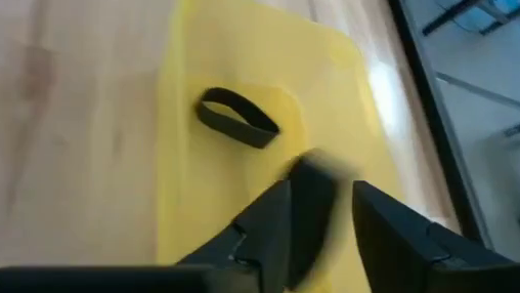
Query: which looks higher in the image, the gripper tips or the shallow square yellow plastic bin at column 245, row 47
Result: In the image, the shallow square yellow plastic bin at column 245, row 47 appears higher than the gripper tips.
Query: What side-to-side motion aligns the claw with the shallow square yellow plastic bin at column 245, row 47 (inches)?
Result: Best guess: 1.8 inches to the left.
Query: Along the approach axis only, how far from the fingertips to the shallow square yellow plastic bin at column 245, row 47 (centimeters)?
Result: 12.6 centimeters ahead.
